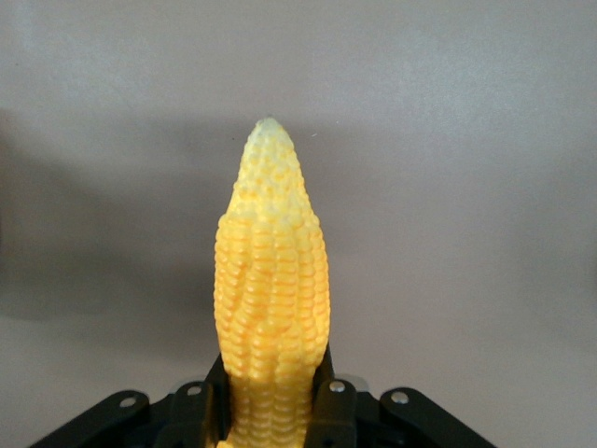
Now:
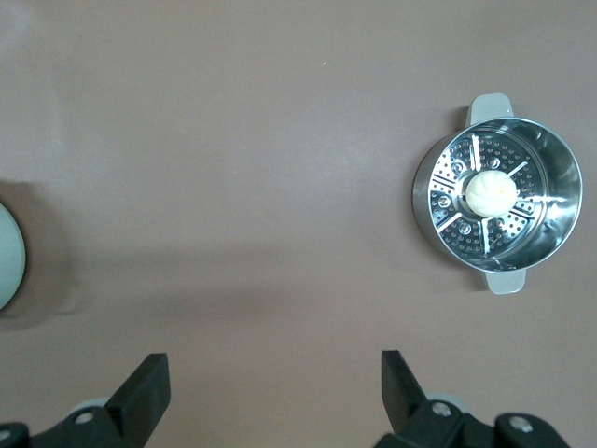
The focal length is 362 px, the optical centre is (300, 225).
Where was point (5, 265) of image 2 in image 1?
out of view
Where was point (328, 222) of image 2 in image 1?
[458, 250]
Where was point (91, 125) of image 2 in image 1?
[73, 22]
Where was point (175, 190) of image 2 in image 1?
[206, 157]
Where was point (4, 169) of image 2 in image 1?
out of view
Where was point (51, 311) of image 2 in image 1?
[28, 300]
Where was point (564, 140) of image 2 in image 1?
out of view
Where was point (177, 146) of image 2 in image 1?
[215, 78]
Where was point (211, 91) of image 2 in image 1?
out of view
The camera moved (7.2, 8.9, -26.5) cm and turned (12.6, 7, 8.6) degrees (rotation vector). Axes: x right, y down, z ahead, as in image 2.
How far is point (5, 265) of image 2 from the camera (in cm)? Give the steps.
Match in image 1: out of view, so can't triangulate
Depth by eye ≈ 57.2 cm
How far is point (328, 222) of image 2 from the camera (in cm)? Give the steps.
Match in image 1: (458, 250)
Lens distortion: small
Corrected for the turn = (458, 250) rotated by (-12.6, -7, -8.6) degrees = (420, 308)
Shift in x = 420 - 328 = 92 px
Pixels from centre = 420 - 300 = 120 px
Depth = (focal length * move right - pixels from centre * move ahead) / shift = (362 * 7.2 - 120 * (-26.5)) / 92 = (2606.4 - (-3180)) / 92 = 5786.4 / 92 = 62.9 cm
